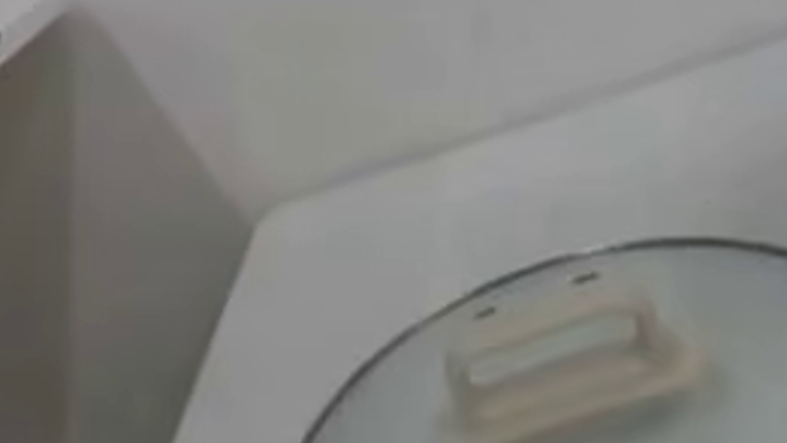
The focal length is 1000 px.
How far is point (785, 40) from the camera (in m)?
0.65
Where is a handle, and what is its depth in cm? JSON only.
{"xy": [565, 357], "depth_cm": 39.9}
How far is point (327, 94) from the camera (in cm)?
70.6
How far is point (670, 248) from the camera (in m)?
0.50
